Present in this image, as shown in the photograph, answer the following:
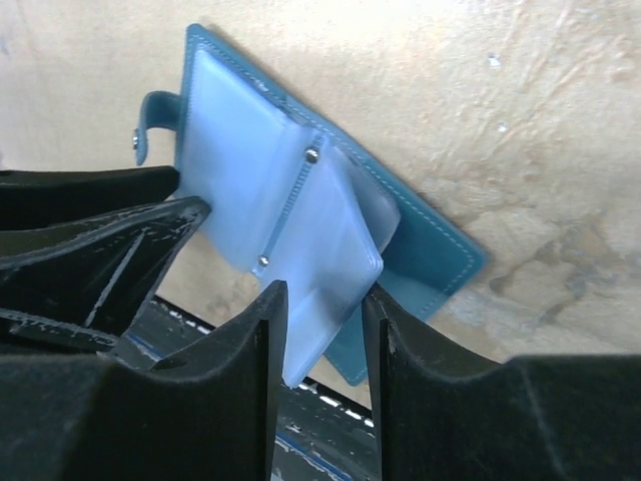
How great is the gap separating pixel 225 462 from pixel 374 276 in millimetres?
78

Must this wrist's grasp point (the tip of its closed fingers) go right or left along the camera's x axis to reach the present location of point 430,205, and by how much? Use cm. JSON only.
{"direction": "right", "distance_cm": 4.0}

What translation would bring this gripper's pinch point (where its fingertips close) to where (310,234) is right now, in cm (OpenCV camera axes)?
(-0.6, -2.0, 1.4)

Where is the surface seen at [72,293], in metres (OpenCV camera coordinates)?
(-0.109, 0.020, 0.166)

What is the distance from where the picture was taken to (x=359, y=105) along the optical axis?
0.15 metres

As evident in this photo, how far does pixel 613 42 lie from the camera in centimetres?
10.0

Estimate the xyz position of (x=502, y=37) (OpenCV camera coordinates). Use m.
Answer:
(0.051, -0.060, 0.113)

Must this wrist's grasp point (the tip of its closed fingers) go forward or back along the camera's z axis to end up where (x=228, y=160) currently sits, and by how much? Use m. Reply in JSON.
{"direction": "forward", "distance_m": 0.036}

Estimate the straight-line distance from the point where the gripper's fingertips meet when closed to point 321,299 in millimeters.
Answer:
13

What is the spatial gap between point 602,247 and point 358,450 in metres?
0.18

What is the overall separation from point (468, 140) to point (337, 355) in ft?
0.42

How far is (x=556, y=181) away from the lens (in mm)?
120

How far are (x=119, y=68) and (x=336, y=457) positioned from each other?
268 mm

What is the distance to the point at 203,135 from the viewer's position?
0.622 feet

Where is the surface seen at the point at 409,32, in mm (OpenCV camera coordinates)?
(27, -69, 127)

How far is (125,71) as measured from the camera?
222mm

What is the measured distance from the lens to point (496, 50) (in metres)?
0.12

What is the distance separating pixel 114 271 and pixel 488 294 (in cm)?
16.0

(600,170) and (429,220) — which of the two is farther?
(429,220)

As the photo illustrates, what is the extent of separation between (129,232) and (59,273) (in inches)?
1.24

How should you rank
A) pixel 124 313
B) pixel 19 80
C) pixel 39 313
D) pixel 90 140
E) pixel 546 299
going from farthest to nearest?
pixel 19 80, pixel 90 140, pixel 124 313, pixel 39 313, pixel 546 299

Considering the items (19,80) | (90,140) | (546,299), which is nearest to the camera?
(546,299)

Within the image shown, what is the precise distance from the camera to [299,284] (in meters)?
0.17

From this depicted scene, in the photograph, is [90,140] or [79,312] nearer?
[79,312]

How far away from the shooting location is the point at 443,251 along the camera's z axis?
0.15 metres

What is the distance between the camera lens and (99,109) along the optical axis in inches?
9.98
